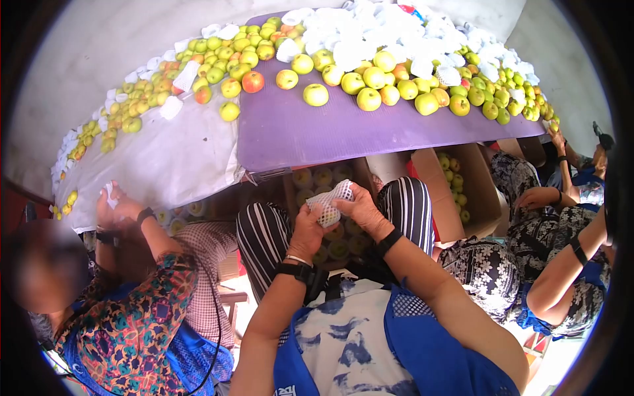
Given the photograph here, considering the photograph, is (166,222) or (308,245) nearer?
(308,245)

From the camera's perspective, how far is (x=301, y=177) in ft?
2.620

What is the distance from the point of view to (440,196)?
25.22 inches

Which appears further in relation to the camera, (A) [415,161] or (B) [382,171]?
(B) [382,171]

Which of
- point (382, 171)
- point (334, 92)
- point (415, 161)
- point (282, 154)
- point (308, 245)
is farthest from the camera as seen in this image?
point (382, 171)

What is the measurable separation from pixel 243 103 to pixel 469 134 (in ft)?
2.249

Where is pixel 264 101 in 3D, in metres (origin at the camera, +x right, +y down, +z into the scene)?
(-0.133, -0.270, 0.526)

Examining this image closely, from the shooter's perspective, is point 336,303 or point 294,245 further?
point 294,245

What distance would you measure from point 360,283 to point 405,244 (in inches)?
4.92

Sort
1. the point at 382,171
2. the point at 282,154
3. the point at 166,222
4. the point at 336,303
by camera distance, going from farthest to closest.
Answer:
the point at 382,171 → the point at 166,222 → the point at 282,154 → the point at 336,303

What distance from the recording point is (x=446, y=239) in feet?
2.105

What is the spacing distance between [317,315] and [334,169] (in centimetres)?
64.0

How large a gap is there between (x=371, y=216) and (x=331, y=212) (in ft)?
0.288

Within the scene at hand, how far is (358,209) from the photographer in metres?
0.394

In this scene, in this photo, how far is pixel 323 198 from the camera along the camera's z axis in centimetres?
44.1

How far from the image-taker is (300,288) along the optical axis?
358 millimetres

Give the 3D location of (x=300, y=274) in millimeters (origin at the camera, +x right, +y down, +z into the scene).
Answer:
(-19, 148, 366)

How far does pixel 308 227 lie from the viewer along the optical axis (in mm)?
409

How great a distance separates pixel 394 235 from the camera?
0.375 metres

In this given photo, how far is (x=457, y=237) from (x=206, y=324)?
0.841 metres

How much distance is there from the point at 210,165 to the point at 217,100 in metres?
0.238

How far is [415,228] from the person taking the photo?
38.9cm

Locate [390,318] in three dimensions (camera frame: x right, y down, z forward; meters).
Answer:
(0.110, 0.169, 0.228)
